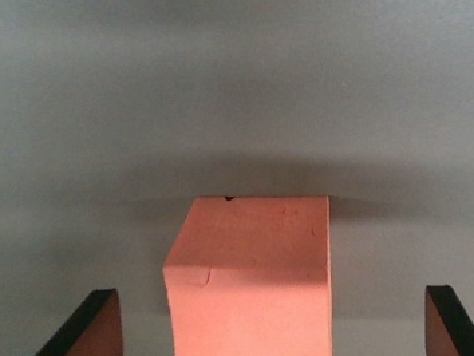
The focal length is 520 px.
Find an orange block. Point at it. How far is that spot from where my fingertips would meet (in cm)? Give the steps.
Where the fingertips would meet: pixel (274, 300), depth ≈ 16.4 cm
Orange block: pixel (247, 277), depth ≈ 18.5 cm
Forward = object depth - fingertip depth = 18.5 - 16.4 = 2.1 cm
Right of the fingertips ≈ -1.1 cm
Down from the fingertips ≈ 0.0 cm
Straight-line distance = sqrt(forward^2 + right^2 + down^2) = sqrt(2.1^2 + (-1.1)^2 + 0.0^2) = 2.4 cm
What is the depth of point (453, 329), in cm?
12.4
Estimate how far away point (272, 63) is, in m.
0.229
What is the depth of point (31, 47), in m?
0.232
